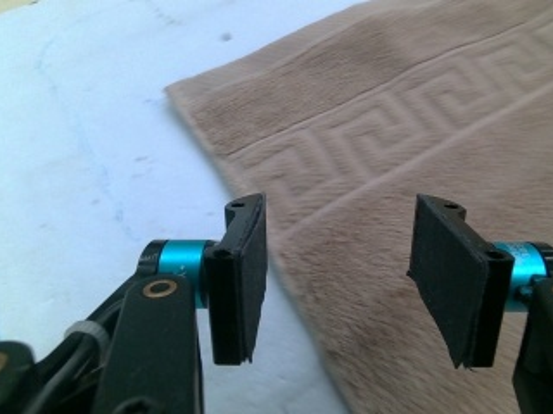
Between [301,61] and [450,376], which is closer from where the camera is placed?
[450,376]

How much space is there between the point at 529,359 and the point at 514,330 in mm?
55

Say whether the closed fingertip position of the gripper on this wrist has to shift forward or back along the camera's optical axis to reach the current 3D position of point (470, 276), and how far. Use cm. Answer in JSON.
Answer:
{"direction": "back", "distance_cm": 4.1}

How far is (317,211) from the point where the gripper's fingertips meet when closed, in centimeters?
4.1

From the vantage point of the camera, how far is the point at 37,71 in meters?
0.204

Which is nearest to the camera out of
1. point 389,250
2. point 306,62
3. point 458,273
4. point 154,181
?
point 458,273

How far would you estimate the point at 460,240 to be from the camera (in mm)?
78

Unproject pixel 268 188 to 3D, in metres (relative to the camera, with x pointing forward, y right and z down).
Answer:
(0.160, -0.003, -0.008)

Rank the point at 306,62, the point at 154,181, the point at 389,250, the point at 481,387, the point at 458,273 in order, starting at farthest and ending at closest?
the point at 306,62 > the point at 154,181 > the point at 389,250 > the point at 481,387 > the point at 458,273

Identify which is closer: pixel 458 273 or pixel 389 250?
pixel 458 273

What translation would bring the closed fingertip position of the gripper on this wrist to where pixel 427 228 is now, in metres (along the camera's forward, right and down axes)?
(-0.017, 0.022, -0.002)

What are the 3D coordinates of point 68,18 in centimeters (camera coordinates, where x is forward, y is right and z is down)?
(22.5, -12.0, -11.0)

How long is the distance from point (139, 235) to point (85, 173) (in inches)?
1.66

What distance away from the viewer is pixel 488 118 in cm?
17.3

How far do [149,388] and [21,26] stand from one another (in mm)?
249

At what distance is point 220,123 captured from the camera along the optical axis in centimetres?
17.9

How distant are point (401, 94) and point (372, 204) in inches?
2.62

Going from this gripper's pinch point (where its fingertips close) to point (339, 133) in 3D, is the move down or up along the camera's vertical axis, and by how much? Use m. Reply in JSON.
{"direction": "up", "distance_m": 0.042}

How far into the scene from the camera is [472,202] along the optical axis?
151 millimetres

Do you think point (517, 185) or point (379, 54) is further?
point (379, 54)

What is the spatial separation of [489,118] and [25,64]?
0.240 m

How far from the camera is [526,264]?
0.074m

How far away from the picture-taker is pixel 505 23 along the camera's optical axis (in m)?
0.207

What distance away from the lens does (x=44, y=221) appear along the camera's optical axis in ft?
0.523

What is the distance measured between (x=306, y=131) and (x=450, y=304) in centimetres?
11.2

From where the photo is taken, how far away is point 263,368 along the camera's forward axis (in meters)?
0.126

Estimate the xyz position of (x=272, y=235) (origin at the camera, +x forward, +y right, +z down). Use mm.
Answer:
(149, -1, 11)
